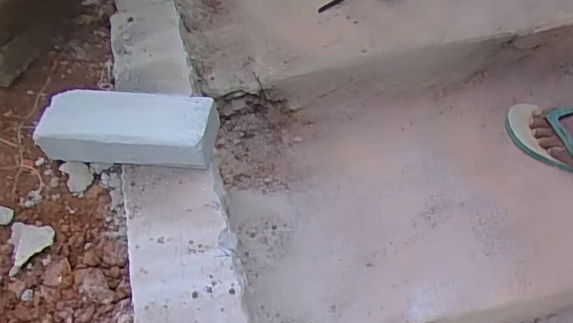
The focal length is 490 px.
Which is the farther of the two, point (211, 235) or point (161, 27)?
point (161, 27)

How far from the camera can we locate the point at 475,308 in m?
0.715

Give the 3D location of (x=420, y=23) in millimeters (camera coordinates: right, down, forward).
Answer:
(258, -265, 950)

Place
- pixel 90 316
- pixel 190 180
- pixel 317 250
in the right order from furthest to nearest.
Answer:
pixel 317 250
pixel 190 180
pixel 90 316

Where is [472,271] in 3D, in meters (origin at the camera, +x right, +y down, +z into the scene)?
(0.279, 0.165, 0.740)

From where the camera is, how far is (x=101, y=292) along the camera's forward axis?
50.2 centimetres

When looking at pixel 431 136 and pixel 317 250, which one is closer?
pixel 317 250

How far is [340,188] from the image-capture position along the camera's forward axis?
0.837 m

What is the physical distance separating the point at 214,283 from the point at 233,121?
18.13 inches

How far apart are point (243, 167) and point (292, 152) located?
0.092 metres

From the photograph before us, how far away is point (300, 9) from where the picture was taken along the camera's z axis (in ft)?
3.110

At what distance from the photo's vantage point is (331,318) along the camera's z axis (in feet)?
2.297

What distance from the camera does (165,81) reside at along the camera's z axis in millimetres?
662

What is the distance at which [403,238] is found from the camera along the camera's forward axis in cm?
77.4

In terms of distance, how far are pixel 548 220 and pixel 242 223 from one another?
0.484 meters

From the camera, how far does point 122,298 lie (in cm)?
50.3

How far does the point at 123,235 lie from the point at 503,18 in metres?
0.756

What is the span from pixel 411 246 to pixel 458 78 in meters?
0.373

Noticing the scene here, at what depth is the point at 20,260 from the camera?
53.0 cm

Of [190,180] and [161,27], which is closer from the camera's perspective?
[190,180]

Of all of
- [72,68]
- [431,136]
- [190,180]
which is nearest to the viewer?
[190,180]

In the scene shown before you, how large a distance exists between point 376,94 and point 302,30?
0.184 meters

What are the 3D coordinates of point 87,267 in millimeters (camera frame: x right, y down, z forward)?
(-211, 112, 521)
